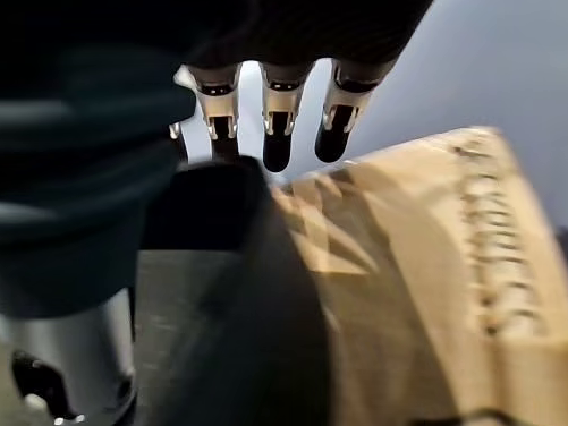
Given the spot at (106, 108) and the spot at (560, 323), return the one closer to the camera.
The spot at (106, 108)
Given the spot at (254, 247) and the spot at (34, 313), return the one closer to the camera.
The spot at (34, 313)
Given the spot at (420, 358) and the spot at (35, 395), return the one closer to the camera.
The spot at (35, 395)
Estimate how far the spot at (431, 346) lies from the spot at (420, 358) in the physical scene.
0.006 metres
Tell me if the spot at (431, 346) is beyond 0.2 metres from the camera. Yes or no?
No
Measure the straight-line distance from the spot at (254, 247) to the spot at (35, 395).
0.081 metres
Estimate the real-world distance between the spot at (106, 108) and the spot at (560, 323).
0.154 metres
